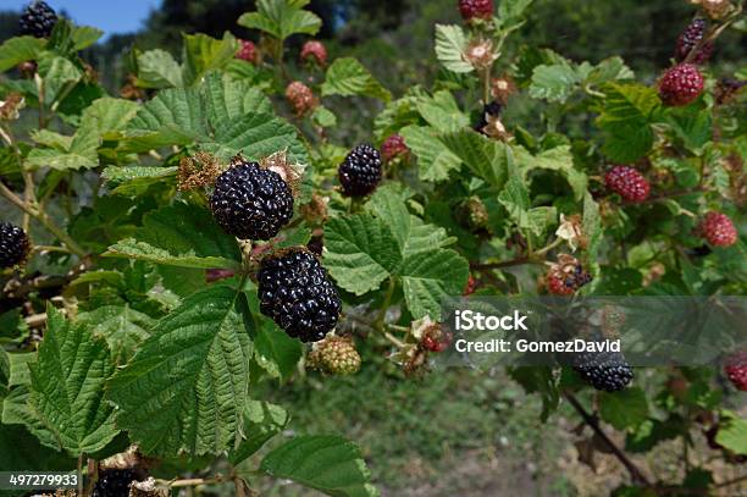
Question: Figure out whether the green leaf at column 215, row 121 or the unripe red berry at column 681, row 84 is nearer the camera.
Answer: green leaf

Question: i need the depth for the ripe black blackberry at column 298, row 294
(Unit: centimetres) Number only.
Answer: 25.0

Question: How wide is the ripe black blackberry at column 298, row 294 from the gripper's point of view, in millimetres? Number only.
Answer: 18

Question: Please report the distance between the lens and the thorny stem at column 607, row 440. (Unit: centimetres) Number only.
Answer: 47.7

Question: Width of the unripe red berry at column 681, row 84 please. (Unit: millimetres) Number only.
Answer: 17

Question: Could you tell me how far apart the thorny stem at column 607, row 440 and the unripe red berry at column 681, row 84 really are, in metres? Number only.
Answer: 0.190

